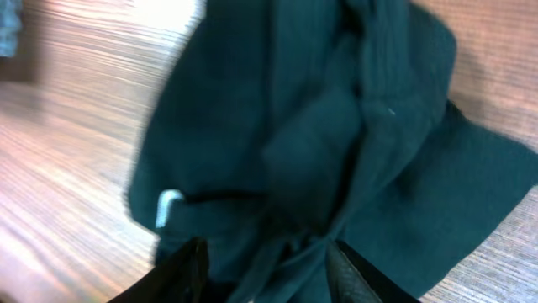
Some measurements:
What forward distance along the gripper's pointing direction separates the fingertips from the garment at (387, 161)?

Estimated 0.045 m.

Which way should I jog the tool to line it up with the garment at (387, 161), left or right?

I'd say right.

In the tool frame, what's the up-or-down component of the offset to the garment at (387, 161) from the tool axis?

The garment at (387, 161) is 0.012 m up.

